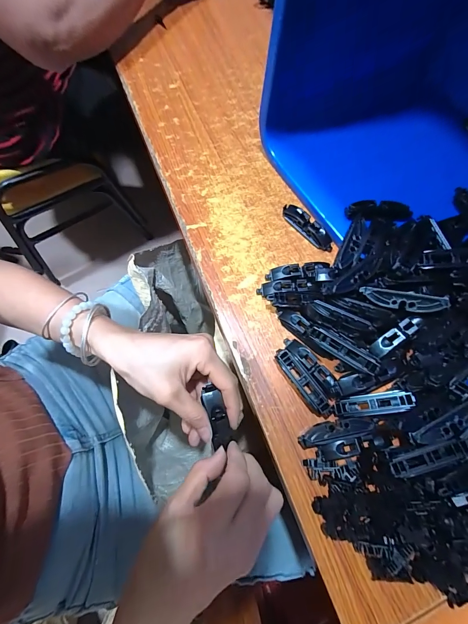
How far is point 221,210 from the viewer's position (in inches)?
15.38

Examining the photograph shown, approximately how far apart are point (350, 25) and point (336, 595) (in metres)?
0.63

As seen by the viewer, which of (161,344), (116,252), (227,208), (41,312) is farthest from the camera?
(116,252)

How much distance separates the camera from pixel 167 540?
185 millimetres

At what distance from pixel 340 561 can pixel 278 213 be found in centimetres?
39.0

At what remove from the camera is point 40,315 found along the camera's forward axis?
0.28 meters

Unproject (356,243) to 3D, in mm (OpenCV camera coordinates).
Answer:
(147, -82, 347)

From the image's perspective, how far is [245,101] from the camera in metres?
0.45

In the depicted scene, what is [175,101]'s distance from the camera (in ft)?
1.47

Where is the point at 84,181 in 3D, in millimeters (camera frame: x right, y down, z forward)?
(-368, -319, 713)

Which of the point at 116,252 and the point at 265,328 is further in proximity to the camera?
the point at 116,252

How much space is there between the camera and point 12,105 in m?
0.53

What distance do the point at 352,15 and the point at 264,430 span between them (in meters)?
0.50

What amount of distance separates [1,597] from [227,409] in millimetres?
268

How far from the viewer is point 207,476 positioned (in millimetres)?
220

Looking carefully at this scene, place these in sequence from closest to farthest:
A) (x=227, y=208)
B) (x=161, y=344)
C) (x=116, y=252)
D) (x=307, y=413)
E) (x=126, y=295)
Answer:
1. (x=161, y=344)
2. (x=307, y=413)
3. (x=227, y=208)
4. (x=126, y=295)
5. (x=116, y=252)

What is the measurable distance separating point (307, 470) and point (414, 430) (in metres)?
0.11

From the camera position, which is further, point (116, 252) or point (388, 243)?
point (116, 252)

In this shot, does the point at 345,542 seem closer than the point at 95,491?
Yes

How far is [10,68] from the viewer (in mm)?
492

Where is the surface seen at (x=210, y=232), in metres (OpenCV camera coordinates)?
(-0.031, -0.104, 0.379)

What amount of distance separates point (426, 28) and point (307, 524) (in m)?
0.62

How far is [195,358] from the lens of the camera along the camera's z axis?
23.1cm
